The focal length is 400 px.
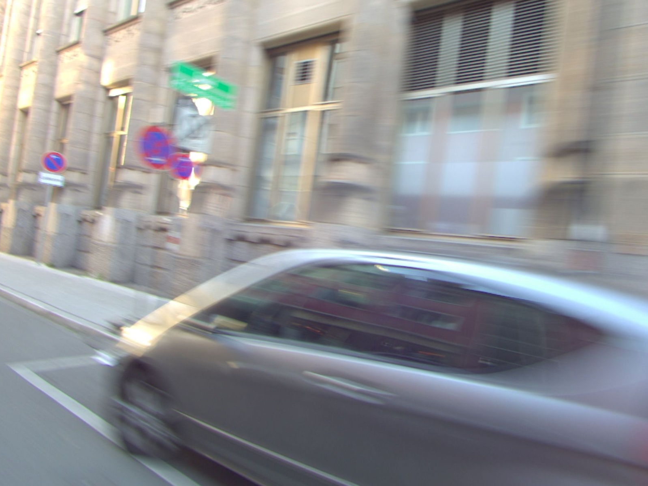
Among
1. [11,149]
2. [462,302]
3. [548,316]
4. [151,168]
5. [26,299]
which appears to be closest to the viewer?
[548,316]

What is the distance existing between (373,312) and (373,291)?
1.32m

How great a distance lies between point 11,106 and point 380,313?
19.3 meters

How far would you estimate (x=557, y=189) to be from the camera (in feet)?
14.6

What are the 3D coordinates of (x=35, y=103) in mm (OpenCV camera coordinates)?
(-10021, -4662, 14454)

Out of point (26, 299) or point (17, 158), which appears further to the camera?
point (17, 158)

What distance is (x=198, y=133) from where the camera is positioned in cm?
629

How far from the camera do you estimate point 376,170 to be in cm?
646

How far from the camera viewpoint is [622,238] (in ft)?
13.1

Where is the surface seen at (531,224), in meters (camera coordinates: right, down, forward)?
(2.51, -0.22, 4.74)

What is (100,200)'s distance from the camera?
12.8 m

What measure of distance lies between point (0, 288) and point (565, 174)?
9938 millimetres

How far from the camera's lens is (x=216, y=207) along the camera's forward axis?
817cm

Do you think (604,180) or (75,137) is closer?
(604,180)

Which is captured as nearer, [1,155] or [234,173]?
[234,173]

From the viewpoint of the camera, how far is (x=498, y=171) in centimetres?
573

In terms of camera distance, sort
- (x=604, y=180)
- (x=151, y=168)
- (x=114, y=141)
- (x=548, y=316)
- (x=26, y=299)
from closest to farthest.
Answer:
(x=548, y=316)
(x=604, y=180)
(x=151, y=168)
(x=26, y=299)
(x=114, y=141)

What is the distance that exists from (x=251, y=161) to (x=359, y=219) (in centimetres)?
350

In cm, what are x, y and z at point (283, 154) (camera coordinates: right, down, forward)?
(-83, -175, 834)

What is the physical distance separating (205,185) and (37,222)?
9.72 metres

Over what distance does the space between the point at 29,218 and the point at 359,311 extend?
589 inches

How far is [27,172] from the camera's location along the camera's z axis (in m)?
14.3

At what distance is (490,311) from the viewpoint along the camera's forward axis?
1.79 metres
